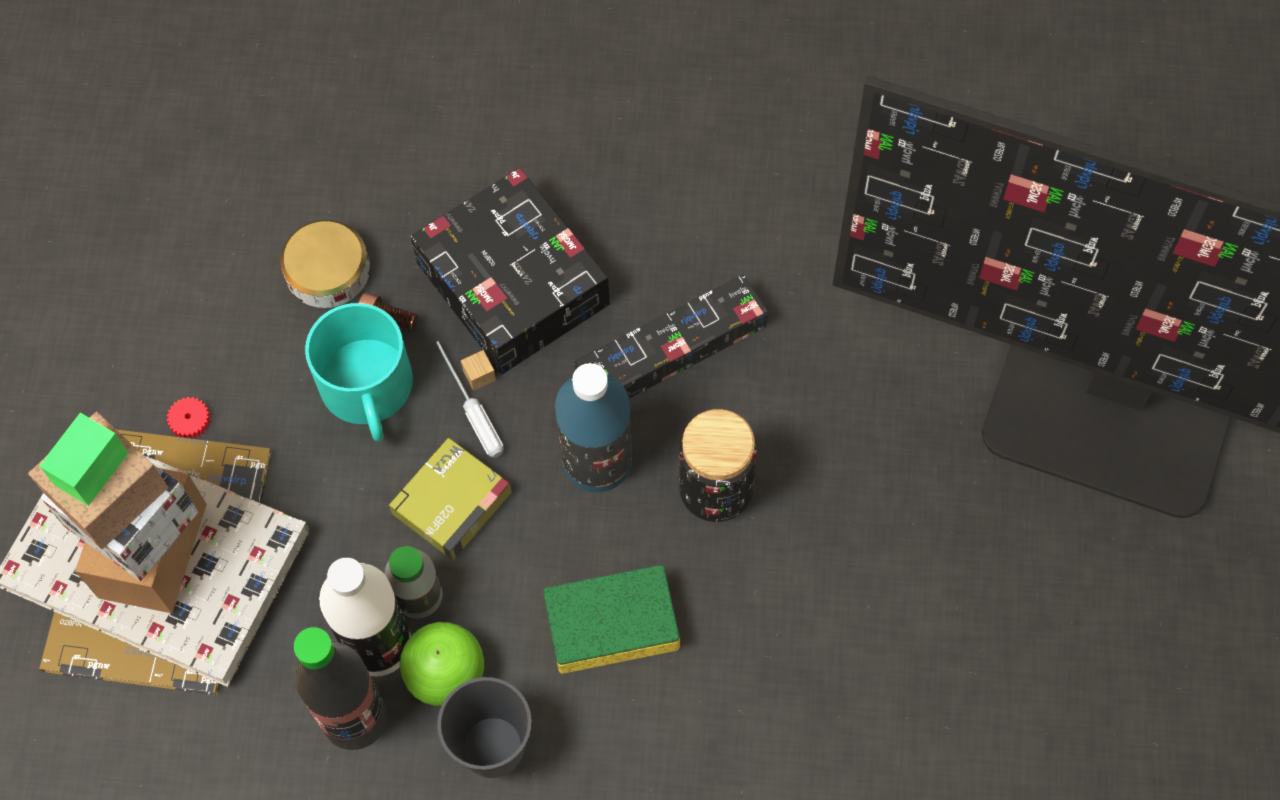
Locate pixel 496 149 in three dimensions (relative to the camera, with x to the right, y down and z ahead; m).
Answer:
(-0.148, -0.258, 2.069)

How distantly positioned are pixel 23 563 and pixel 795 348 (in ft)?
2.493

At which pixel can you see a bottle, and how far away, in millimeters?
(414, 582), 1799 millimeters

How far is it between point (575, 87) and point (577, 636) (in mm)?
607

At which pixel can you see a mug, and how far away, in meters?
(359, 364), 1.969 meters

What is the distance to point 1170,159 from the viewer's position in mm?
2051

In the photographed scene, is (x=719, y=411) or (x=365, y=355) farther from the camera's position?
(x=365, y=355)

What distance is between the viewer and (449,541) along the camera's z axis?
1.871 m

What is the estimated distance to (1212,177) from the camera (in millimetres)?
2042

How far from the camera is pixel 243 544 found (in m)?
1.863

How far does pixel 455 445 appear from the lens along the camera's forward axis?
75.18 inches

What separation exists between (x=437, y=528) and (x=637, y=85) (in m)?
0.533

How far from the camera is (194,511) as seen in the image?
5.846 ft

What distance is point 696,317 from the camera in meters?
1.947

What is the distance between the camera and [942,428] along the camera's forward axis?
1.937 meters

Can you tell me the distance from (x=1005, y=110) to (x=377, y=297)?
0.675 metres

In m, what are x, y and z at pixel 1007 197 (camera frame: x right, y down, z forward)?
(0.304, -0.167, 1.660)

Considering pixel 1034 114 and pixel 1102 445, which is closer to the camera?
pixel 1102 445

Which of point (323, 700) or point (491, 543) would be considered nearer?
point (323, 700)
